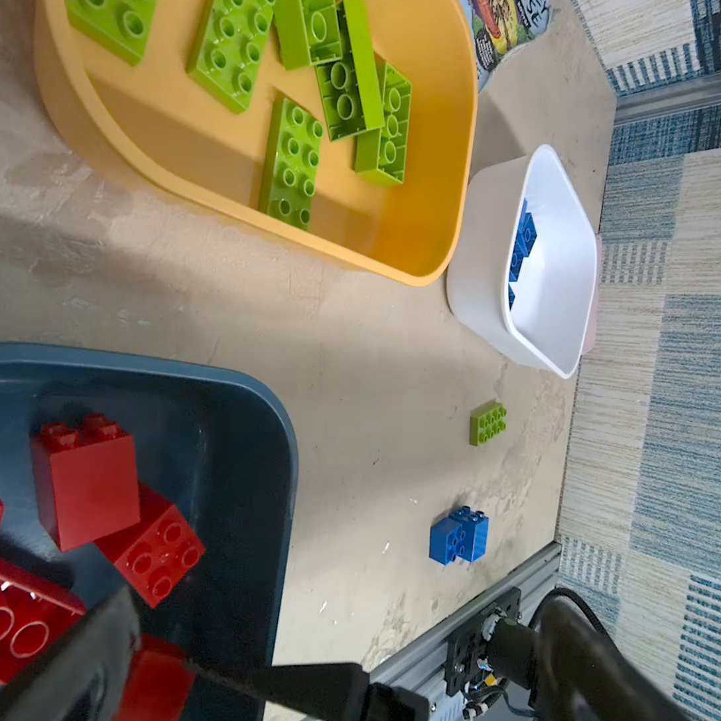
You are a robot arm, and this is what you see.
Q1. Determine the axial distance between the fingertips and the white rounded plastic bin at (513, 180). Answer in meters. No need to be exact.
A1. About 0.34 meters

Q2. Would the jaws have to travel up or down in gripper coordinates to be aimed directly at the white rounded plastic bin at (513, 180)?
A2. Up

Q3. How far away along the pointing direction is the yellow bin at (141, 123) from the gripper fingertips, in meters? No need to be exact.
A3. About 0.17 meters

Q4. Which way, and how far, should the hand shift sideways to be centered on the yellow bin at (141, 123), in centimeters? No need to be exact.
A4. Left by 9 centimeters

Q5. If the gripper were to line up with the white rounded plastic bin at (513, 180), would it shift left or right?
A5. Right

